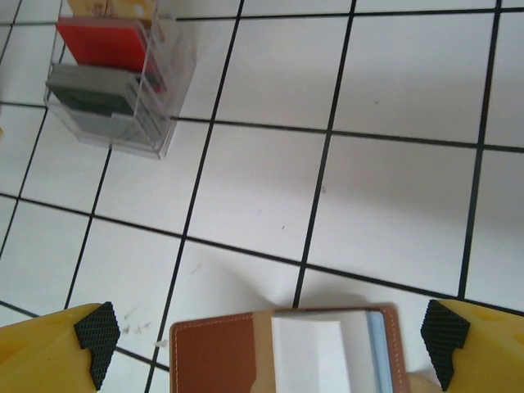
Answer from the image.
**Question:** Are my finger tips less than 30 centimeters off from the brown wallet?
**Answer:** yes

